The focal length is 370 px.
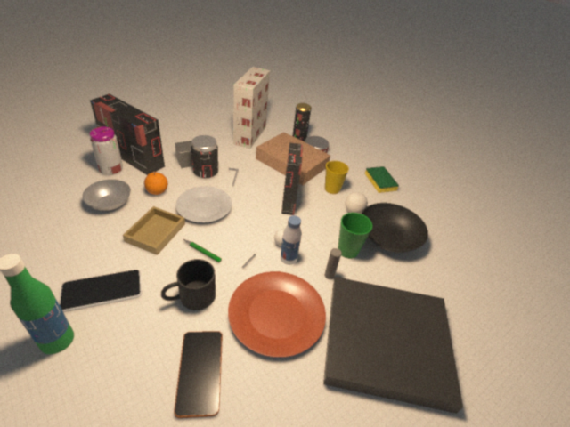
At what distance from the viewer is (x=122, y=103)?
3.550ft

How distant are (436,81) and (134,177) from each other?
61.68 inches

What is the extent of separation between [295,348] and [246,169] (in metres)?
0.619

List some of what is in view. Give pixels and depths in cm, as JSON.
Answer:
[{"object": "tray", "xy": [154, 230], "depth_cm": 94.0}, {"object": "bottle", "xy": [36, 307], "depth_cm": 60.3}, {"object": "jar", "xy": [106, 150], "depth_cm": 103.0}, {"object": "phone", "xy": [100, 290], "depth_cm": 79.1}]

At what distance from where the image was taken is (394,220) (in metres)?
1.047

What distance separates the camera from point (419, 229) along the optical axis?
1004 millimetres

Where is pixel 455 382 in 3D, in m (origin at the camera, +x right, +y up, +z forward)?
(0.318, -0.315, 0.693)

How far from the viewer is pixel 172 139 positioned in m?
1.264

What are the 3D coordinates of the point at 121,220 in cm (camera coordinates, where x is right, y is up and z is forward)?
(-42.3, -1.7, 96.1)

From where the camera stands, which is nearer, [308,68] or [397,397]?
[397,397]

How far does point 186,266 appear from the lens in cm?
79.0

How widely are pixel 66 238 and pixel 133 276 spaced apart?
218 millimetres

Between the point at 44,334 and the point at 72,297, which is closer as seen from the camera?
the point at 44,334

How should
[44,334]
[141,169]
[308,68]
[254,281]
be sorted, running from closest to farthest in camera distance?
[44,334], [254,281], [141,169], [308,68]

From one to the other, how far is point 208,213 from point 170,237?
0.131 metres

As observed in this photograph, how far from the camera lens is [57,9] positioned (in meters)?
2.152

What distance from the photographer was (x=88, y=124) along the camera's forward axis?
1.279m

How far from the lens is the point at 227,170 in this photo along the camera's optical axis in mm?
1164
